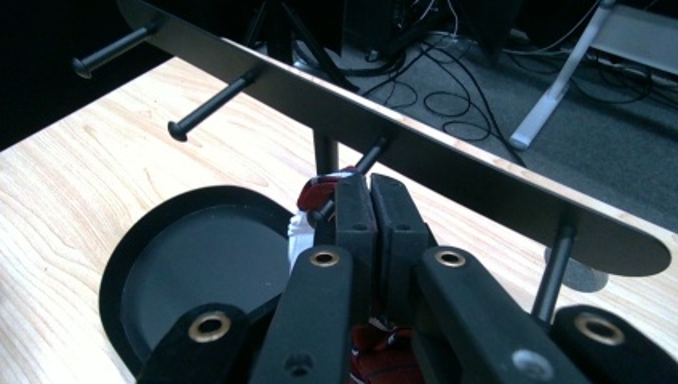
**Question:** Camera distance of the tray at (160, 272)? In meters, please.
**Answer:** 0.292 meters

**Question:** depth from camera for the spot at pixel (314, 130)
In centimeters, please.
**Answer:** 14.8 centimeters

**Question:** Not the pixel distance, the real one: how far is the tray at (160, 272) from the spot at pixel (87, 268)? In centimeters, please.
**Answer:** 6.7 centimeters

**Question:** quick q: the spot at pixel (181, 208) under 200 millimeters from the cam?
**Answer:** no

